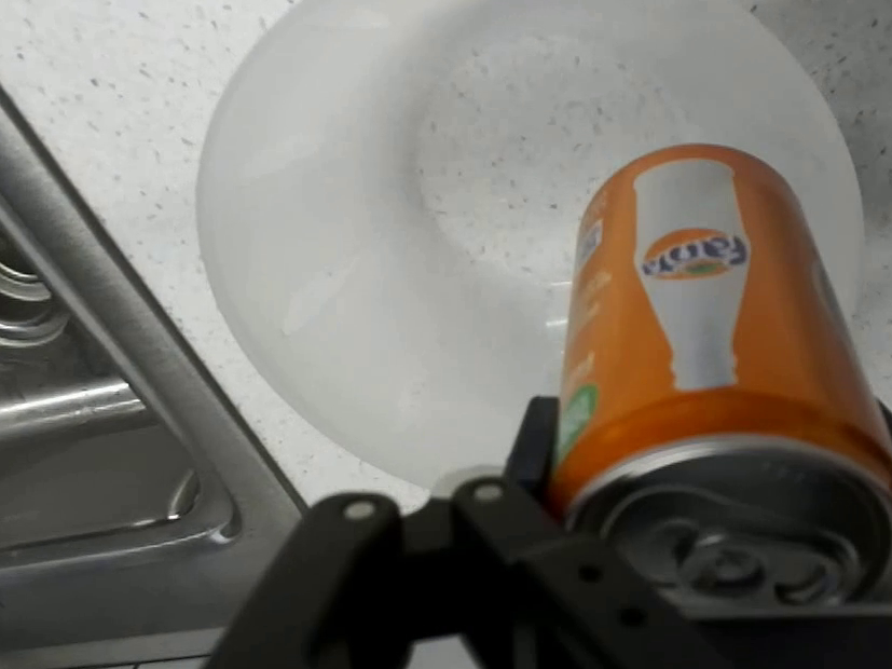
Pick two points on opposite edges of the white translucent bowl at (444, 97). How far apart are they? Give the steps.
True size: about 19.0 cm
Edges: (220, 306), (791, 58)
Size in the image = sqrt((791 - 220)^2 + (306 - 58)^2) = 623 px
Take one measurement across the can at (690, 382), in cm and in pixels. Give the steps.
True size: about 5.3 cm
Edges: (560, 396), (859, 365)
Size in the image = sqrt((859 - 560)^2 + (396 - 365)^2) = 301 px
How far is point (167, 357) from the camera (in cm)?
38.9
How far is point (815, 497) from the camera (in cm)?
12.2
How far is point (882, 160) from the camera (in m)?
0.300
